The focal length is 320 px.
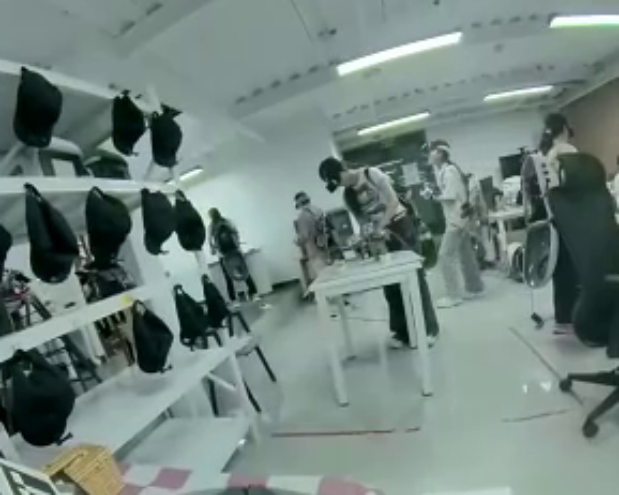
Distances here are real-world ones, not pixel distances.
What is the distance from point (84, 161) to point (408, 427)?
1928 mm

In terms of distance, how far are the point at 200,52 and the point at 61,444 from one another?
3191 millimetres

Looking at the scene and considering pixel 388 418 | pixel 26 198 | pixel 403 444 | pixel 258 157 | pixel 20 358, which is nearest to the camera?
pixel 20 358

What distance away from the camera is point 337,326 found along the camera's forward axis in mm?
3386

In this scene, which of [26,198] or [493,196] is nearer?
[26,198]

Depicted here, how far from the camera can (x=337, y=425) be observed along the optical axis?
1609 millimetres

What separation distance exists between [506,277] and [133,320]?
405.2 centimetres

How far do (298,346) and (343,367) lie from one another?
782mm

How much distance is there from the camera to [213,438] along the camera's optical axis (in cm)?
142.3

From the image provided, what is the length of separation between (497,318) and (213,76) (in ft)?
11.584

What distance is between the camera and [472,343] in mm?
2224

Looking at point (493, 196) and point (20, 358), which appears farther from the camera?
point (493, 196)

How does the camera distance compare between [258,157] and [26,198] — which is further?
[258,157]

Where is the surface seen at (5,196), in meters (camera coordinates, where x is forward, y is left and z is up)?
(0.662, 0.797, 0.192)

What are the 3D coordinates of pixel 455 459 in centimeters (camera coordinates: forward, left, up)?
(115.5, -66.1, -85.1)

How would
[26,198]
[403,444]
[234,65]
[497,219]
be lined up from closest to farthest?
[26,198]
[403,444]
[234,65]
[497,219]

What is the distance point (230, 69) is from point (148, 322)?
10.231 ft

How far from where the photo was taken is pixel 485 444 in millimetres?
1198

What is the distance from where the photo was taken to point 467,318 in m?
2.760

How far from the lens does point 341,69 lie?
3.096m

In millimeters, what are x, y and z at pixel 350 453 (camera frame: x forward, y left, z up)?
(1347, -229, -959)

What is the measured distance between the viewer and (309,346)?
297.7cm

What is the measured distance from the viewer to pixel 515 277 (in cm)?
352.8
